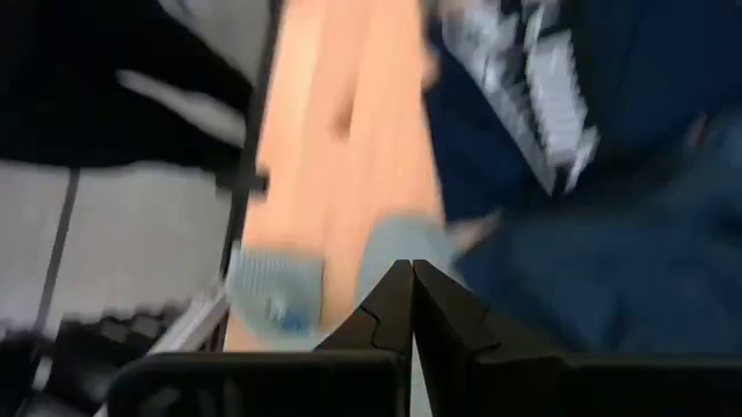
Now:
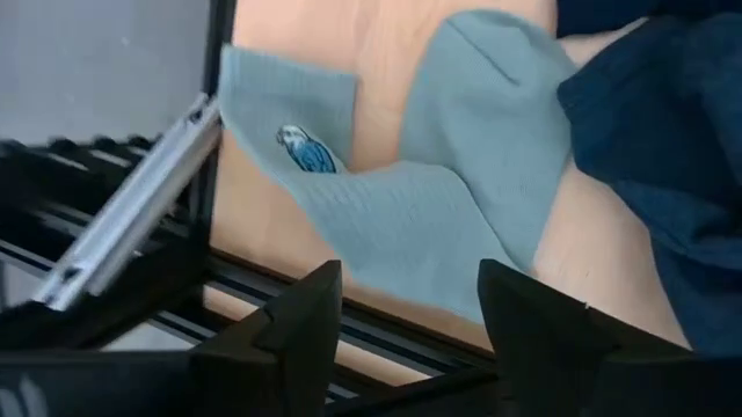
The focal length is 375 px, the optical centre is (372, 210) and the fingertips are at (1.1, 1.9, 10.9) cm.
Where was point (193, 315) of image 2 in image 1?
out of view
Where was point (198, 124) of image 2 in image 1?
[214, 301]
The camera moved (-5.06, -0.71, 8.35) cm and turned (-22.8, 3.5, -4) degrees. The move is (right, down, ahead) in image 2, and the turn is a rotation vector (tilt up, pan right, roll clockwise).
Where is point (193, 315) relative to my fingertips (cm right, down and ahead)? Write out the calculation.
Same point in image 1: out of view, so can't triangulate
Depth ≈ 29.8 cm
Right of the camera ≈ -14.4 cm
Down from the camera ≈ 8.5 cm
From the fingertips = (right, down, depth) − fingertips = (-14.4, 8.5, 29.8) − (1.1, 1.9, 10.9) = (-15.5, 6.6, 18.9) cm
Between the fingers? no
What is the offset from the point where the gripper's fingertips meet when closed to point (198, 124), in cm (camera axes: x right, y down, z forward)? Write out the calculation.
Same point in image 1: (214, 301)
Lens distortion: small, but the point shifts too little to triangulate reliably
Depth ≈ 26.2 cm
Right of the camera ≈ -12.3 cm
Down from the camera ≈ -6.1 cm
From the fingertips = (right, down, depth) − fingertips = (-12.3, -6.1, 26.2) − (1.1, 1.9, 10.9) = (-13.4, -8.0, 15.3) cm
Between the fingers? no
